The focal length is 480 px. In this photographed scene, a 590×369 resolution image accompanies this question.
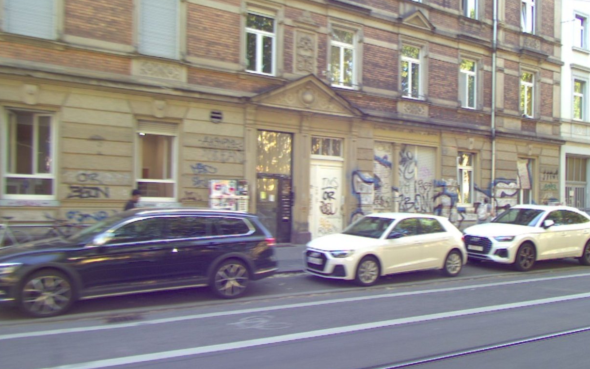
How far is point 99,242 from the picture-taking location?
7356 mm

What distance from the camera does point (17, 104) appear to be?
12.7 metres

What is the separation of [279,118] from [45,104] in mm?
6664

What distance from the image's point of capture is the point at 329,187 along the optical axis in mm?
16976

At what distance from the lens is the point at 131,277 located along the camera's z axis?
765 cm

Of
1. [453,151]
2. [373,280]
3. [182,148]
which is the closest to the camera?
[373,280]

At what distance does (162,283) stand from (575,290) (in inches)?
289

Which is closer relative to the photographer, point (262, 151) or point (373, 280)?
point (373, 280)

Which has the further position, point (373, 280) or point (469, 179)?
point (469, 179)

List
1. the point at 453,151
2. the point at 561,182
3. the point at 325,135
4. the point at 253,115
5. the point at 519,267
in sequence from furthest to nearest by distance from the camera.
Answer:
the point at 561,182 → the point at 453,151 → the point at 325,135 → the point at 253,115 → the point at 519,267

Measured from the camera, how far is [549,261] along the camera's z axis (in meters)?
13.0

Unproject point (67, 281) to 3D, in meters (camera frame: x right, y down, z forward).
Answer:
(-3.36, 1.40, 7.25)

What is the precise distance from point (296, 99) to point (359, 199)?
4162mm

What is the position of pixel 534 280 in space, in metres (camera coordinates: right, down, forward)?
(5.03, 1.94, 9.67)

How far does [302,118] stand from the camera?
16145mm

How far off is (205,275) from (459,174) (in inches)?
582

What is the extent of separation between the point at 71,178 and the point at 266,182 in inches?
279

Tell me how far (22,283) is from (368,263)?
6011mm

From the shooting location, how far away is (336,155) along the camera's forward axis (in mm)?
17056

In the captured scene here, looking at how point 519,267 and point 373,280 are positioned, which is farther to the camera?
point 519,267

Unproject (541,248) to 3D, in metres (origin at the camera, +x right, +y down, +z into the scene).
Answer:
(6.55, 1.62, 12.23)

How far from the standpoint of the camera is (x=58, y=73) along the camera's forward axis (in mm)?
12720

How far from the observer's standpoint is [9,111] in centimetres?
1324
